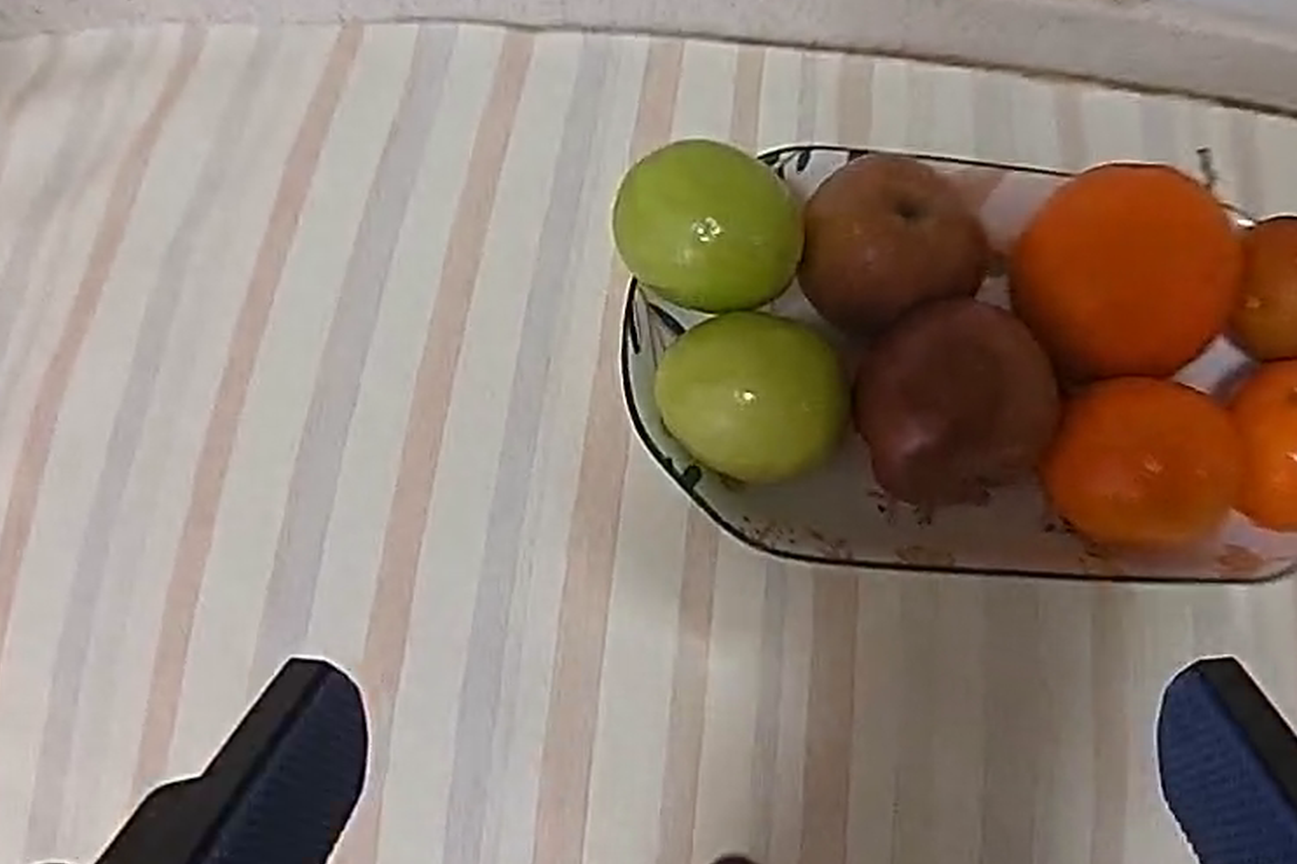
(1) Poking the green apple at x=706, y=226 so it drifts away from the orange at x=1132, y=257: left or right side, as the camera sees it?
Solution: right
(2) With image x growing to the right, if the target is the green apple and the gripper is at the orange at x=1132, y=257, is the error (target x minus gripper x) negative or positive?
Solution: negative
